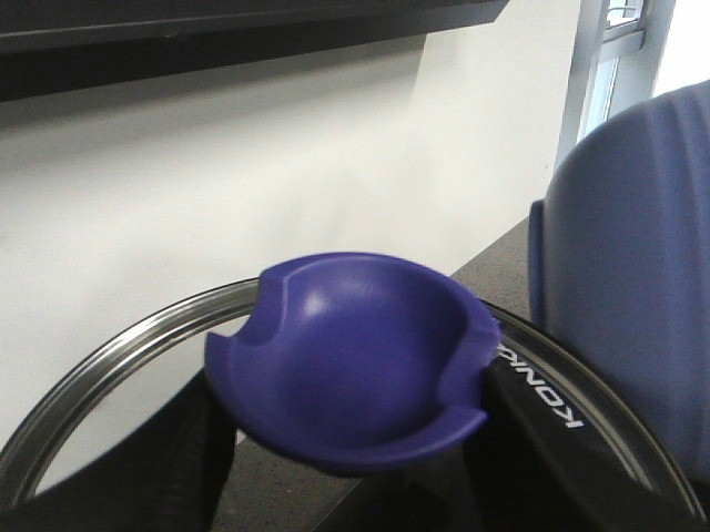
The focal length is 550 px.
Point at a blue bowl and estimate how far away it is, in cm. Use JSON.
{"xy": [358, 357], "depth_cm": 12.0}
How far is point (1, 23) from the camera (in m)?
0.19
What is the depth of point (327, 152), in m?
0.43
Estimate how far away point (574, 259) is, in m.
0.20
